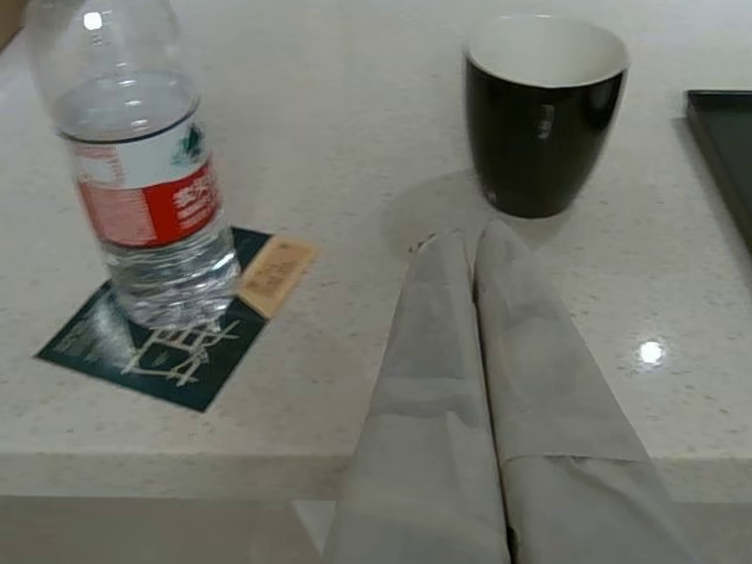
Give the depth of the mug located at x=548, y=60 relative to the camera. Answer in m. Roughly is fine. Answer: About 0.47 m from the camera.
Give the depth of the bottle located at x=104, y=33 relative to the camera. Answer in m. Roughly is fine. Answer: About 0.30 m from the camera.
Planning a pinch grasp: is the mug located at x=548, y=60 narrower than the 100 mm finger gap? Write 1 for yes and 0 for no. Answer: 1
